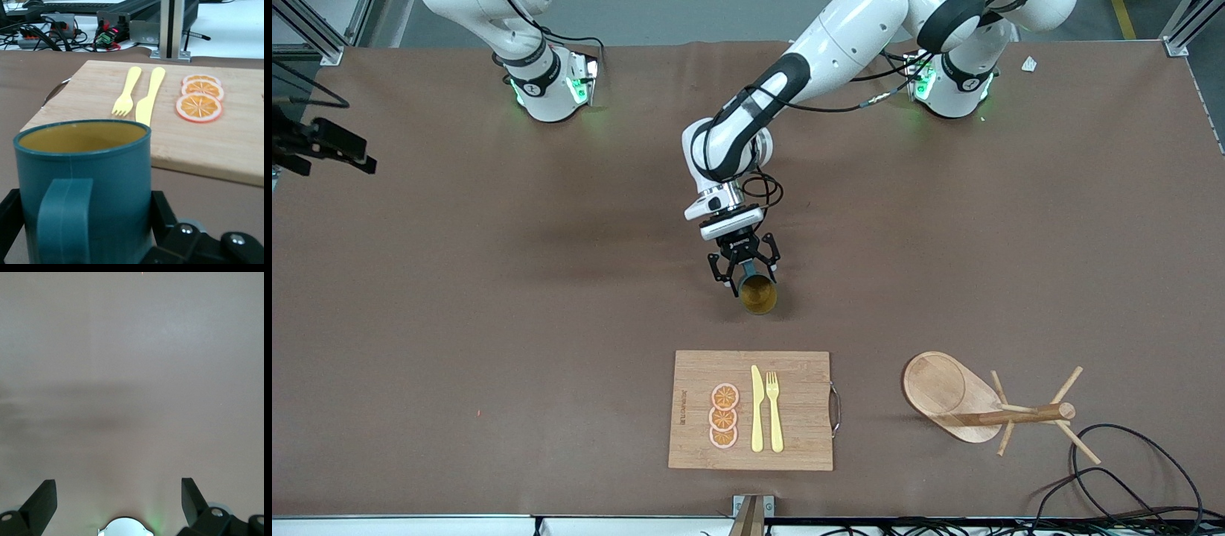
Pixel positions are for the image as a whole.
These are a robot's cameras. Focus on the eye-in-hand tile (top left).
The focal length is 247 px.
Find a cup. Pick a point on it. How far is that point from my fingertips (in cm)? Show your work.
Where the fingertips would meet: at (87, 207), depth ≈ 16.4 cm
Cup: at (108, 174), depth ≈ 11.1 cm
Forward = object depth - fingertip depth = 11.1 - 16.4 = -5.3 cm
Right of the fingertips ≈ 1.3 cm
Down from the fingertips ≈ -3.5 cm
Straight-line distance = √(forward² + right² + down²) = √((-5.3)² + 1.3² + (-3.5)²) = 6.5 cm
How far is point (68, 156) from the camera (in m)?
0.107
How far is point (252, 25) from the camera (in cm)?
65.6
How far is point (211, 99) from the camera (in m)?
0.329
